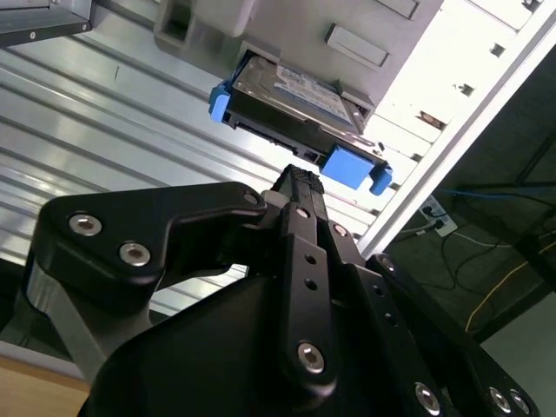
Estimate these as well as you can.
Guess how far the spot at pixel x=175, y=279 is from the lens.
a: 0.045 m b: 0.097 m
b: 0.097 m
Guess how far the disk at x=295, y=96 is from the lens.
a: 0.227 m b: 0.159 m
a: 0.227 m
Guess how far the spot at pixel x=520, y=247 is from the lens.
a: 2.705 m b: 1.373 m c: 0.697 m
b: 1.373 m
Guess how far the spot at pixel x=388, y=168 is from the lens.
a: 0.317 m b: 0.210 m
b: 0.210 m
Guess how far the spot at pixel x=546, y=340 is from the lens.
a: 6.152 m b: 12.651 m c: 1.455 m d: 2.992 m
c: 1.455 m
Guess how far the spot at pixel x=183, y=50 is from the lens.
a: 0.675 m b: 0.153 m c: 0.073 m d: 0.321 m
d: 0.321 m
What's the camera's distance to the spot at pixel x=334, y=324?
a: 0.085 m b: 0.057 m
a: 0.085 m
